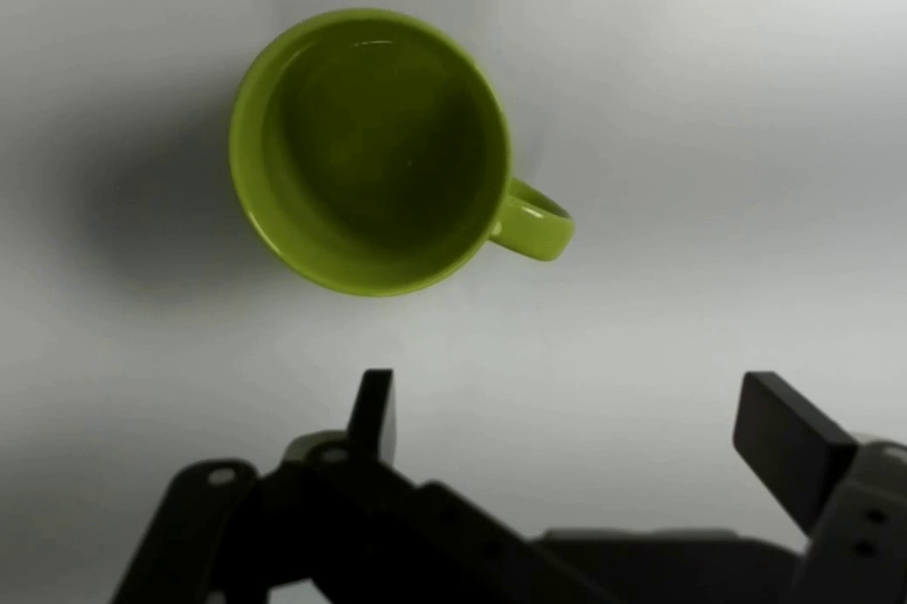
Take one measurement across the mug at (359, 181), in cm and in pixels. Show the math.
Physical span ≈ 8.2 cm
Edges: (263, 241), (496, 98)
Span in pixels = √((496 - 263)² + (241 - 98)²) = 273 px
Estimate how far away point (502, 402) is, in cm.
33.8
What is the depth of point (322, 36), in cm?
18.9
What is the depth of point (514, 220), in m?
0.218
